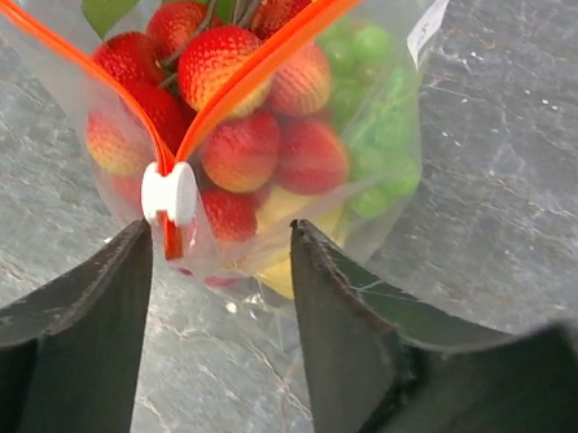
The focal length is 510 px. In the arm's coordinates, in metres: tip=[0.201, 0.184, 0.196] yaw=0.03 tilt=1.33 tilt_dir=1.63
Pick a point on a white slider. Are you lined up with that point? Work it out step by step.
White slider: pixel (169, 191)
Where the gripper would land if lowered straight down: (257, 321)
Gap right in the picture ≈ -0.011 m
Gap up in the picture ≈ 0.004 m
Picture right, in the arm's axes = (cos(yaw), sin(yaw)) = (cos(0.03), sin(0.03)) = (1.000, 0.030)
Picture up, in the arm's axes = (-sin(yaw), cos(yaw)) = (-0.030, 1.000)
Move = gap right · picture right + gap up · picture up = -0.011 · (1.000, 0.030) + 0.004 · (-0.030, 1.000) = (-0.011, 0.004) m
Target = tip + move = (0.201, 0.184) + (-0.011, 0.004) = (0.190, 0.188) m
Length of the move = √((-0.011)² + 0.004²) = 0.012 m
Lined up (within 0.02 m)? 0.012 < 0.02, so yes
